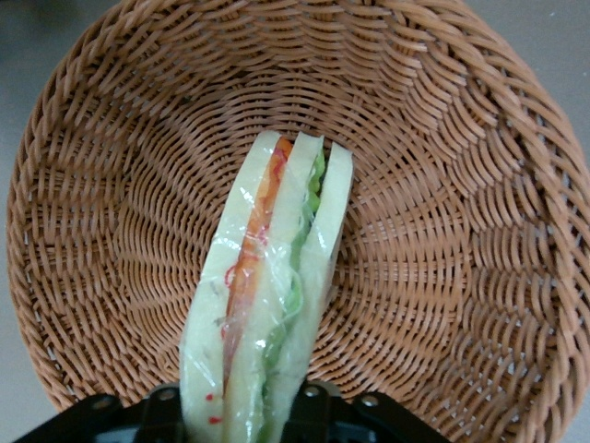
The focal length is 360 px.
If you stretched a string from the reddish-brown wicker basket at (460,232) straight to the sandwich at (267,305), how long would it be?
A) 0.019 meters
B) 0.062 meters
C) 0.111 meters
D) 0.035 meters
C
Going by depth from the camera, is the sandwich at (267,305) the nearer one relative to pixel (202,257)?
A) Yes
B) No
A
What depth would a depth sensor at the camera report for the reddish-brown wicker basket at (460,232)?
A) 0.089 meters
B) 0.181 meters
B
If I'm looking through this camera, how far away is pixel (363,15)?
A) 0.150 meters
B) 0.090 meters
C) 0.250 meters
A
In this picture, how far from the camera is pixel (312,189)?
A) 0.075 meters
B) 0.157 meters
B
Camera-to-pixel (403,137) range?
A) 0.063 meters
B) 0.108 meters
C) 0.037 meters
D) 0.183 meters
D
